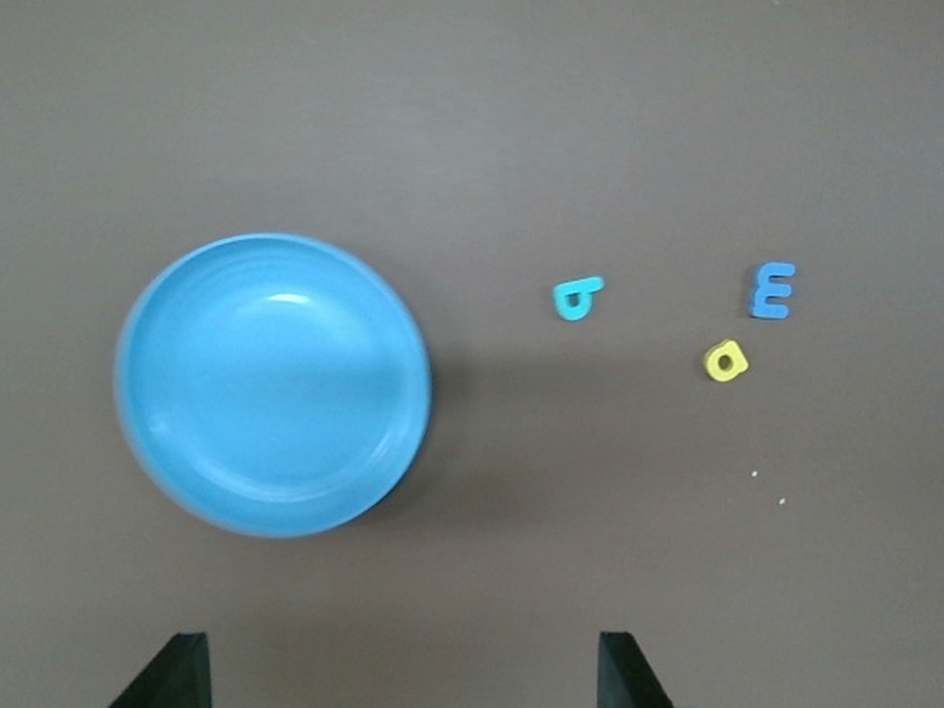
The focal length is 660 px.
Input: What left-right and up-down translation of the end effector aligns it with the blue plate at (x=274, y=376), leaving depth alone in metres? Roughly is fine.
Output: left: 0.10, then up: 0.05
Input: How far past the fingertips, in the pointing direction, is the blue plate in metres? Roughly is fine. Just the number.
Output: 0.28
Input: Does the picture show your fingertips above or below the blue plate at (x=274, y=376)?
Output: below
